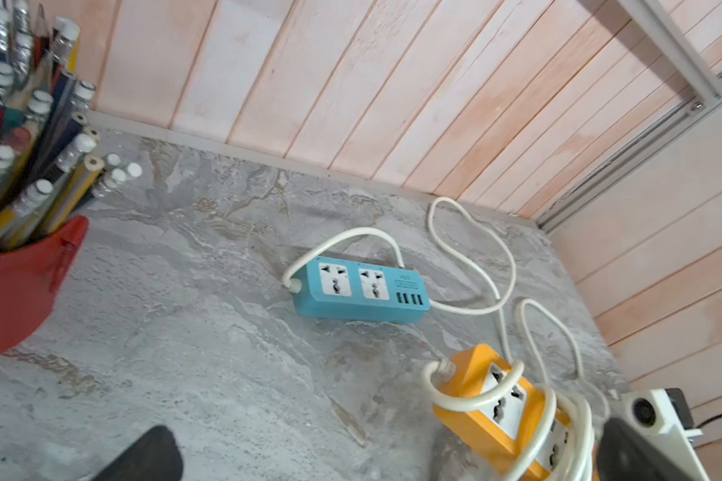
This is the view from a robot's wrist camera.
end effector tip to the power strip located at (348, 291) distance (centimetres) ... 33.0
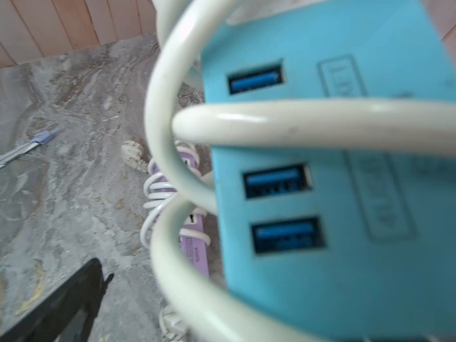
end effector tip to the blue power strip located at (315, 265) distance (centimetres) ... 6.6
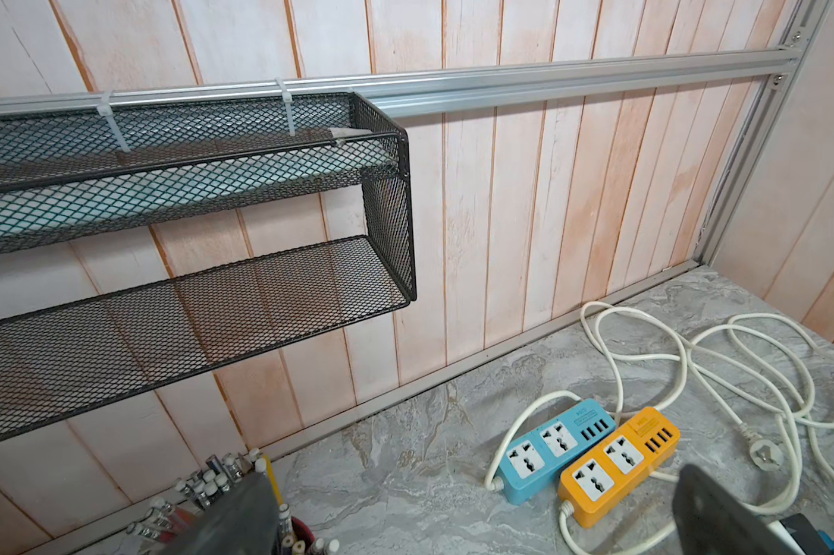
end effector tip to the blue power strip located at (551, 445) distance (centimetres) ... 41.6
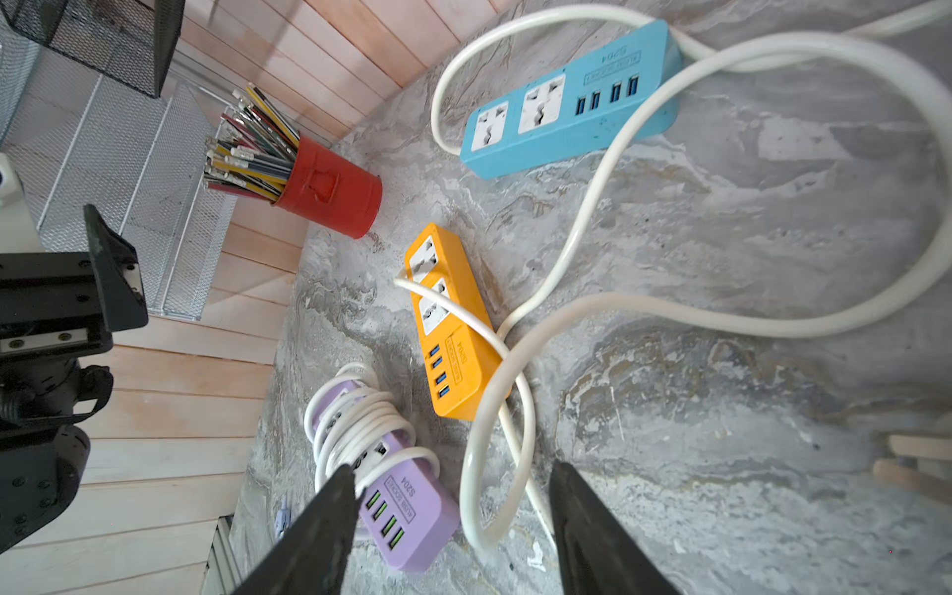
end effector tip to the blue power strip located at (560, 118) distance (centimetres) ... 21.4
